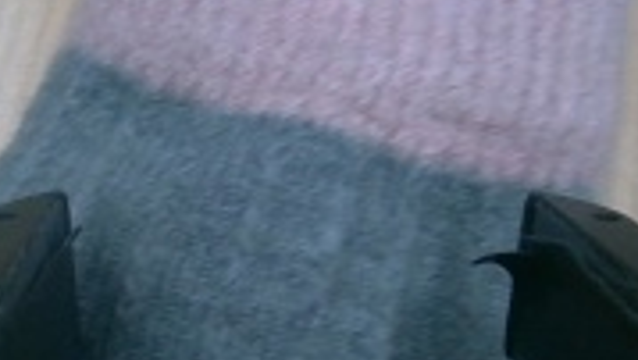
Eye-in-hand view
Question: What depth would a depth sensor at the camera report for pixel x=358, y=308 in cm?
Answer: 11.5 cm

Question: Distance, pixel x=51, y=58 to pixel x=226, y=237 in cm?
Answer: 5.4 cm

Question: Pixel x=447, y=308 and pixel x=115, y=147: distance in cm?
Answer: 5.9 cm

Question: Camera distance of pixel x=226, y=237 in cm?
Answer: 11.5 cm

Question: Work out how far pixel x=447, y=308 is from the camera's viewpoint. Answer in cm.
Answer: 12.0 cm

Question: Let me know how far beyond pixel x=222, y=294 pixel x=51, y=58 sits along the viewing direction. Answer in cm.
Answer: 3.0 cm

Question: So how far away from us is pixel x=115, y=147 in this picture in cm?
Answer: 12.5 cm

